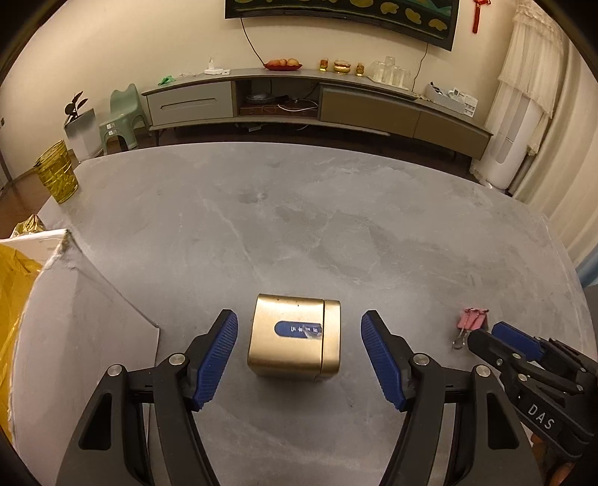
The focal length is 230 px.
the blue oval label near (295,332) vs the mottled grey stone-look desk near (336,224) farther = The mottled grey stone-look desk.
point (324,141) depth value = 1291 mm.
distance from camera to point (292,188) = 278 mm.
sensor-to-point (334,330) distance = 124 mm.
further back: point (162,247) or point (111,199) = Point (111,199).
lens-to-point (277,65) distance = 1029 mm.
point (238,234) range from camera = 228 mm.
